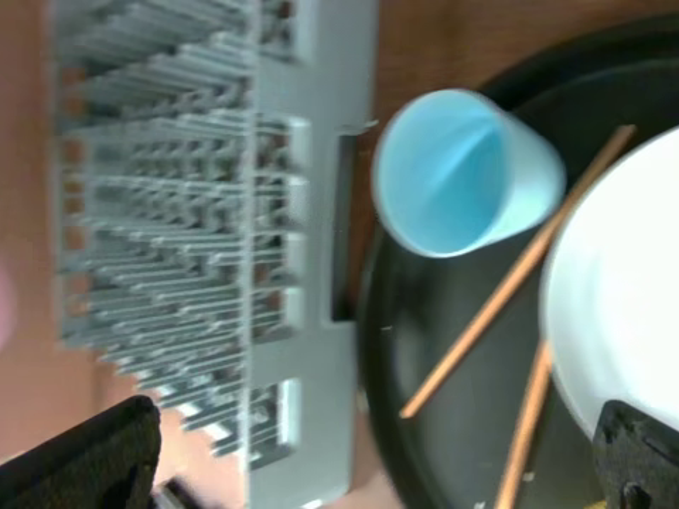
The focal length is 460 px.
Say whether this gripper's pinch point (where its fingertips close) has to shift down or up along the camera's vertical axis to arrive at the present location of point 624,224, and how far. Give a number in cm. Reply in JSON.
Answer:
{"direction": "up", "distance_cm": 5.0}

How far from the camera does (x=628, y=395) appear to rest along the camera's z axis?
0.231m

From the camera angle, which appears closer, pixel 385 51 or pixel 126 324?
pixel 385 51

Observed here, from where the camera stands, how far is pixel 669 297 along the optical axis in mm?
216

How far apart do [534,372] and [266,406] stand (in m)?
0.193

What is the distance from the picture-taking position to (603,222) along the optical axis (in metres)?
0.228

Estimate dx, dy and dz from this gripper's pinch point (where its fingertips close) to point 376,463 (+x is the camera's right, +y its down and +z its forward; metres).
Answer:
(0.024, 0.136, 0.279)

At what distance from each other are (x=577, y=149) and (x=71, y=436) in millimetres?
258

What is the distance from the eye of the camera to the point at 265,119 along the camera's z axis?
0.306m

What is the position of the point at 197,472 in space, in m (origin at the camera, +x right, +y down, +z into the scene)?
(-0.183, 0.284, 0.610)

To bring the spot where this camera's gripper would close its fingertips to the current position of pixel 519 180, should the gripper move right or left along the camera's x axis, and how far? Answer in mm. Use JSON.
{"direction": "right", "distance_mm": 71}

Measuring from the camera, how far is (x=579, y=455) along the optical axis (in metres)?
0.252

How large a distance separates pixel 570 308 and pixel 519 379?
62 millimetres

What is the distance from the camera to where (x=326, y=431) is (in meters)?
0.377

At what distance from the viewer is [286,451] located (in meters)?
0.356

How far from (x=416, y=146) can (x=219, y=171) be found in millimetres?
302

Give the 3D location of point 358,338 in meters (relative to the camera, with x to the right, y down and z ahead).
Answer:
(0.016, 0.065, 0.358)

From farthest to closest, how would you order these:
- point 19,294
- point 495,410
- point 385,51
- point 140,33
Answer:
point 19,294
point 140,33
point 385,51
point 495,410

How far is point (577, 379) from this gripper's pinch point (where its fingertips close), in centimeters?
19.2

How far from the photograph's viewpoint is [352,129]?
0.348 metres

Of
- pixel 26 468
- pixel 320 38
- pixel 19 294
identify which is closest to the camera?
pixel 26 468

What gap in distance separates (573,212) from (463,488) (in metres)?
0.206

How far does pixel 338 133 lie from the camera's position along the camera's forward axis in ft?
1.117

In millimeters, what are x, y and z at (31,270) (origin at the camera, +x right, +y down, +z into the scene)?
(-533, 28, 837)

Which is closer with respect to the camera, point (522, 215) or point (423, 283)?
point (522, 215)

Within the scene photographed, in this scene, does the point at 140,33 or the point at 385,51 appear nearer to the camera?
the point at 385,51

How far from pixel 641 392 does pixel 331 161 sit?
243 millimetres
